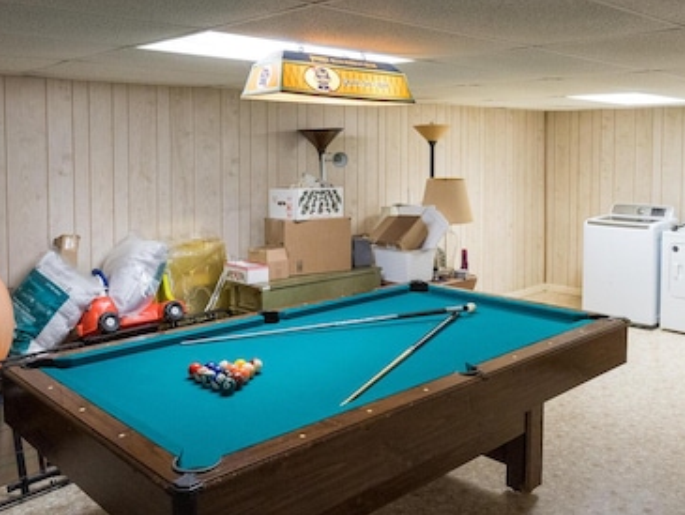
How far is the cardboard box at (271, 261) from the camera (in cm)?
423.6
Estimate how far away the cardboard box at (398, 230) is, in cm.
499.2
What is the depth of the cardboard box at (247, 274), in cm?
411.3
